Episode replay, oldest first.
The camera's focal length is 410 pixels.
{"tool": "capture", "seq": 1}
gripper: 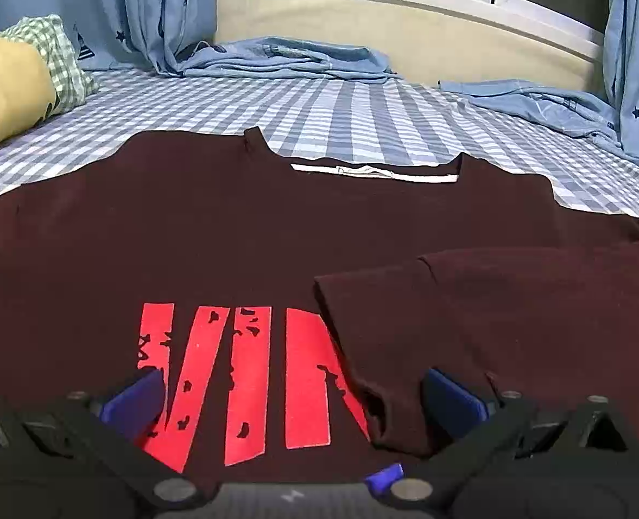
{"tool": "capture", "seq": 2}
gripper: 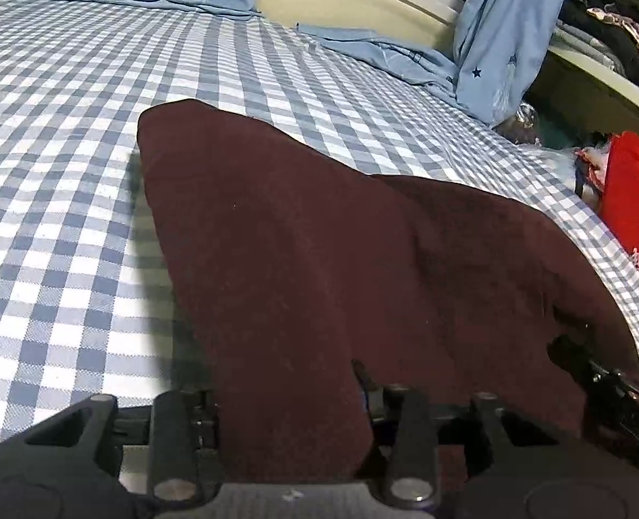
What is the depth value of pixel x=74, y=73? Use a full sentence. In this image, the depth of pixel x=74, y=73 is roughly 383 mm.
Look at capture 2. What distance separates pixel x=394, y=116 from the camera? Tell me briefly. The scene depth at pixel x=394, y=116 is 683 mm.
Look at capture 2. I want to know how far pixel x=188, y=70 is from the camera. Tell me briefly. Looking through the camera, pixel x=188, y=70 is about 496 mm away.
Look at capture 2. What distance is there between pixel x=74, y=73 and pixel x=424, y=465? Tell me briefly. The distance of pixel x=74, y=73 from pixel x=424, y=465 is about 519 mm.
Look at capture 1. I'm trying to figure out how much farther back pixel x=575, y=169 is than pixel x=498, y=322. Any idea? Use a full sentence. With pixel x=498, y=322 set to zero depth, pixel x=575, y=169 sits at 347 mm.
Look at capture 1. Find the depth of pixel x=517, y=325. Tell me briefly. Along the camera's viewing axis, pixel x=517, y=325 is 180 mm out.
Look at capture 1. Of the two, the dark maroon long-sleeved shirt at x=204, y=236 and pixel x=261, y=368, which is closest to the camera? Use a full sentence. When the dark maroon long-sleeved shirt at x=204, y=236 and pixel x=261, y=368 are compared by distance to the camera, the closer is pixel x=261, y=368.
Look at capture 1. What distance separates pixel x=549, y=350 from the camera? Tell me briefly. From the lens, pixel x=549, y=350 is about 168 mm away.
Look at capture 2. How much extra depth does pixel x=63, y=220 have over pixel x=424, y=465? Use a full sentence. With pixel x=424, y=465 set to zero depth, pixel x=63, y=220 sits at 153 mm.
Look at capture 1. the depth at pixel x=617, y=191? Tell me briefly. The distance from the camera to pixel x=617, y=191 is 483 mm.
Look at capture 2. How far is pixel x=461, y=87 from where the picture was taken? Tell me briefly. The z-distance from the camera to pixel x=461, y=87 is 1077 mm.
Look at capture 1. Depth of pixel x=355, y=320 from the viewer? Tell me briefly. The camera is separated from pixel x=355, y=320 by 171 mm.
